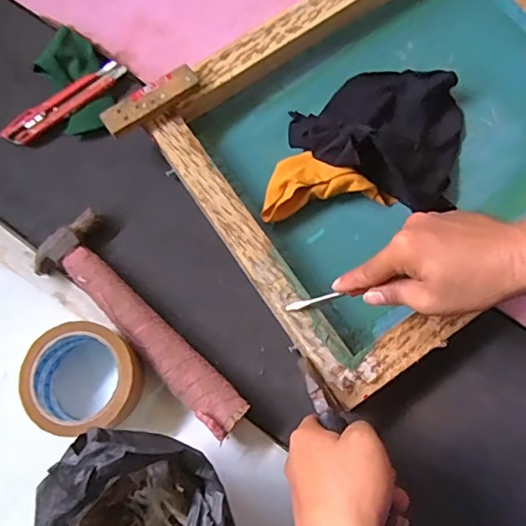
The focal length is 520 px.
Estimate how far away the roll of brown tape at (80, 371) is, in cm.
48.4
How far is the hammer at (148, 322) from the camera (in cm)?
50.7
